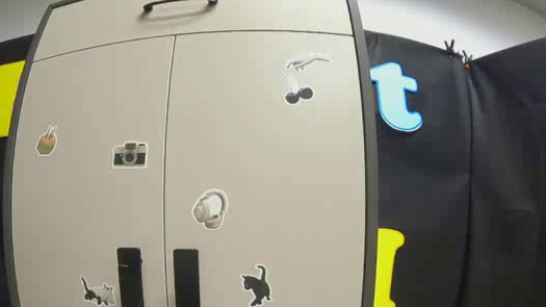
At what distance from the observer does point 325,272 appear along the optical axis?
37.7 centimetres

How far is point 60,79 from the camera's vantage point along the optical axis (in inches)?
17.52

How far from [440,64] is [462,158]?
1.372 feet

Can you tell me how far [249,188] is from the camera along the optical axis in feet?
1.312

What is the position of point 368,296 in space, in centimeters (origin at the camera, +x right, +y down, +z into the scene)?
(12.3, 19.5, 36.7)

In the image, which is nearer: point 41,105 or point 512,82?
point 41,105

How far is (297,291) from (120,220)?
0.253 metres

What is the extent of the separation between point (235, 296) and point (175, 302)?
0.251 feet

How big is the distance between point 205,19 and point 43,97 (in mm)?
284

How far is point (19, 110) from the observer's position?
432 mm

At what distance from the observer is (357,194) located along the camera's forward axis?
1.306ft

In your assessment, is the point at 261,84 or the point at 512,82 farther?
the point at 512,82

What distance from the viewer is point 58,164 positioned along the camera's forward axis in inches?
16.20

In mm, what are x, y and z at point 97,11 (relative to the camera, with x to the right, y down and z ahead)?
(-289, -302, 477)

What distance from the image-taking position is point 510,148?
875mm

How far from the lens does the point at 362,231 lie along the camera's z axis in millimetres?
386

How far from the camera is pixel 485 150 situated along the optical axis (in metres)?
0.964

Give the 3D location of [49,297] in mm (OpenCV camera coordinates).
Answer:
(-336, 218, 369)

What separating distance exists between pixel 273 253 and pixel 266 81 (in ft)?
0.819

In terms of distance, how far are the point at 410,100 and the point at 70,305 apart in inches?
44.56
